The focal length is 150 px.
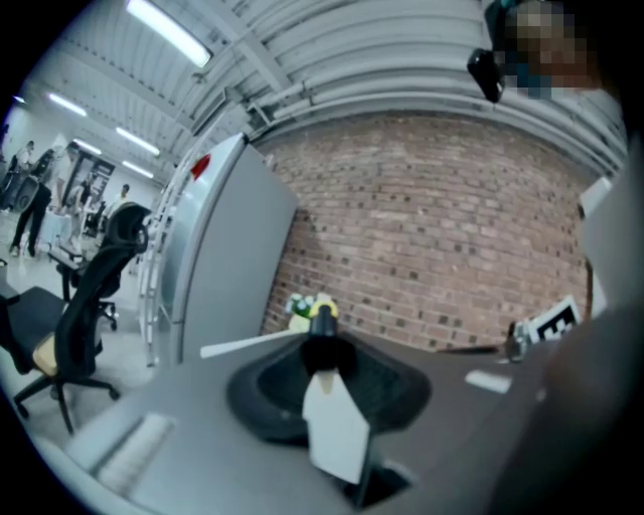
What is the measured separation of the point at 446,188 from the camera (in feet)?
2.134

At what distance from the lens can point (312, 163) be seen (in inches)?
43.50

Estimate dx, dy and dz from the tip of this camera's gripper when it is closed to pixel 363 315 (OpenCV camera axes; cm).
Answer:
(19.1, 23.2, 59.4)

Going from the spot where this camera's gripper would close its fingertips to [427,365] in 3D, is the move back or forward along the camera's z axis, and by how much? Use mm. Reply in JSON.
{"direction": "back", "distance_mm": 63}

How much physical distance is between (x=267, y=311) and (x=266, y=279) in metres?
0.262

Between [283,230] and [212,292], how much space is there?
0.517 metres

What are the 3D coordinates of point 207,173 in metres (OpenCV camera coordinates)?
(-0.508, -0.371, 0.521)

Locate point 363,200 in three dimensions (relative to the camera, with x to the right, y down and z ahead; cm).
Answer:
(23.8, -33.5, 84.4)

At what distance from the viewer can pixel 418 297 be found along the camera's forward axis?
0.619 meters

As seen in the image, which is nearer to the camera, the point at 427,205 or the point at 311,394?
the point at 311,394

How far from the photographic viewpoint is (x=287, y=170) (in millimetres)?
1216

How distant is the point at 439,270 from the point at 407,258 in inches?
6.43

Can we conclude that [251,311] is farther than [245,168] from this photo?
Yes

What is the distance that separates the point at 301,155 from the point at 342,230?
0.886 metres

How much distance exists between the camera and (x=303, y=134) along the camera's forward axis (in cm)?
128.8

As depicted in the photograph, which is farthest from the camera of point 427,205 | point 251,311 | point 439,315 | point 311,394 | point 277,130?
point 277,130

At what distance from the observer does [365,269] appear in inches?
29.67

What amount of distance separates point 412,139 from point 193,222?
1.327 meters

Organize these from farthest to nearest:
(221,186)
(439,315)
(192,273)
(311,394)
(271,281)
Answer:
(271,281) → (439,315) → (221,186) → (192,273) → (311,394)

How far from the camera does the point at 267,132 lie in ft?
5.375

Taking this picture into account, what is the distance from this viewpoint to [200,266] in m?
0.503

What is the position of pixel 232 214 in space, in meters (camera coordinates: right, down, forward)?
(-0.393, -0.187, 0.591)

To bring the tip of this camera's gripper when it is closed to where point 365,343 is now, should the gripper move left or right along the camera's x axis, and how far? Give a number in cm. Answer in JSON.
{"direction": "right", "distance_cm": 1.8}

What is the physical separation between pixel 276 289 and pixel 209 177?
729 mm

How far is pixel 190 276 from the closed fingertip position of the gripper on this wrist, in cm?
63.0

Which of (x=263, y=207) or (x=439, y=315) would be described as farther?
(x=263, y=207)

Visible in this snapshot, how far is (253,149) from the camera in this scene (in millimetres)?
584
